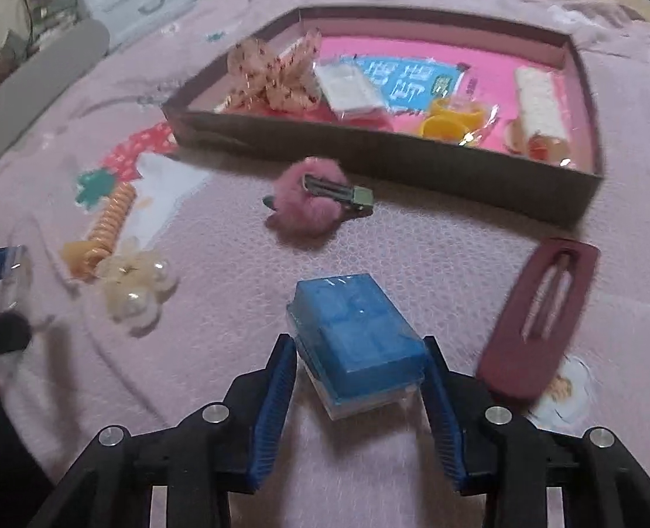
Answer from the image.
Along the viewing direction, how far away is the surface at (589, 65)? approx. 24.1 centimetres
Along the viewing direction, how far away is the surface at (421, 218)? approx. 18.2 centimetres
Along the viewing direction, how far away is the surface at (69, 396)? approx. 15.8 centimetres
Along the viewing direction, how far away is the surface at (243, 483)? approx. 6.4 centimetres
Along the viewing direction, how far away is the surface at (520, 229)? approx. 16.7 centimetres
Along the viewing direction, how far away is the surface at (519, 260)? approx. 15.6 centimetres
